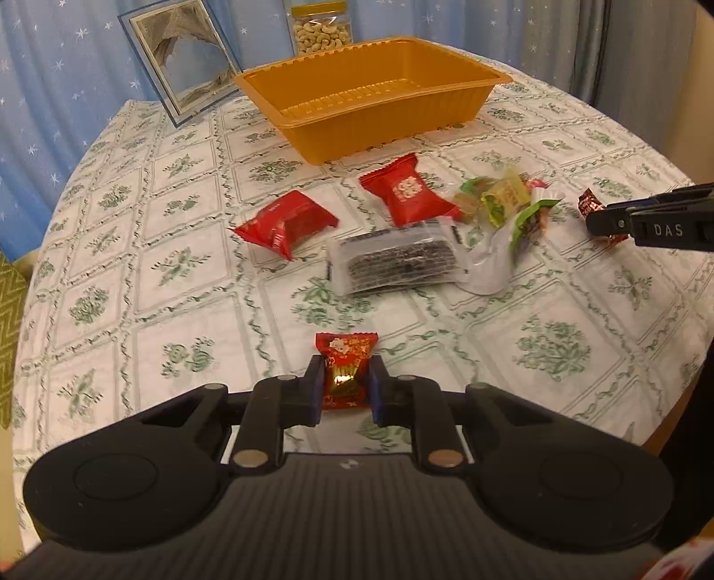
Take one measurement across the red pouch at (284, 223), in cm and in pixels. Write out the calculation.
True span ~ 3.4 cm
Edge pixels: (269, 203), (299, 243)
Apparent span = sqrt((299 - 269)**2 + (243 - 203)**2) = 50 px
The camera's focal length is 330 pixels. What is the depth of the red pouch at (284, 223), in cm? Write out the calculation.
Depth = focal length * true span / apparent span = 330 * 3.4 / 50 = 22.4 cm
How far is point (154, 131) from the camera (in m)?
0.443
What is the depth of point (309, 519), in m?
0.044
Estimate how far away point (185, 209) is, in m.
0.287
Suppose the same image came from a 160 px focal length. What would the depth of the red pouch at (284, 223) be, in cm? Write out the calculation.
Depth = focal length * true span / apparent span = 160 * 3.4 / 50 = 10.9 cm
